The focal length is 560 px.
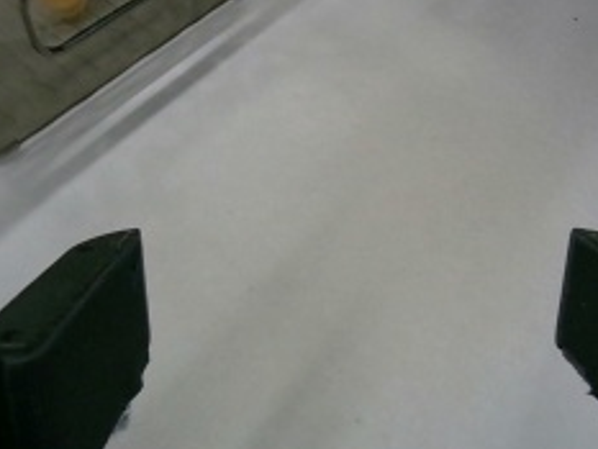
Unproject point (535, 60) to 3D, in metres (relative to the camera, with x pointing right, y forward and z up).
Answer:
(0.117, 0.273, 0.082)

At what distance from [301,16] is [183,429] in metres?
0.193

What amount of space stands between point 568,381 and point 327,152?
123mm

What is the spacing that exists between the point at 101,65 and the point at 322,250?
0.370 ft

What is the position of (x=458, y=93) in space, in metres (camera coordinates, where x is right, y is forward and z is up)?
(0.074, 0.255, 0.060)

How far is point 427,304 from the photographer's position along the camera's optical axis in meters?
0.200

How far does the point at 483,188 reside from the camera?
0.229 meters

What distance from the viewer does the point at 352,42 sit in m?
0.263

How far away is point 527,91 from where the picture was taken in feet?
0.857

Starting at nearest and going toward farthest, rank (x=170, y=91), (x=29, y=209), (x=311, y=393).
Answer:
(x=311, y=393) → (x=29, y=209) → (x=170, y=91)

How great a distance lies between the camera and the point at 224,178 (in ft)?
0.710

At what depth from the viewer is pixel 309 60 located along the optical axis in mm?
254

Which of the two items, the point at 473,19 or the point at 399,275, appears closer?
the point at 399,275

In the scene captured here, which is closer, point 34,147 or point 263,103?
point 34,147

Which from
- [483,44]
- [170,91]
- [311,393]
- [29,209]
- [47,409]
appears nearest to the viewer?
[47,409]

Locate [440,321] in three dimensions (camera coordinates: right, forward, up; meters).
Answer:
(0.050, 0.197, -0.035)

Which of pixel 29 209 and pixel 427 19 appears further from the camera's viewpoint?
pixel 427 19

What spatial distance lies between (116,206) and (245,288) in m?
0.057

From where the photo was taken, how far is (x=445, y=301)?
0.660ft

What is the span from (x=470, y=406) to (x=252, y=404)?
72 millimetres

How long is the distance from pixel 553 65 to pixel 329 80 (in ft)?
0.381

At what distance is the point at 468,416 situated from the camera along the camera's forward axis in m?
0.181

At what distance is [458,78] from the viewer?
260 mm
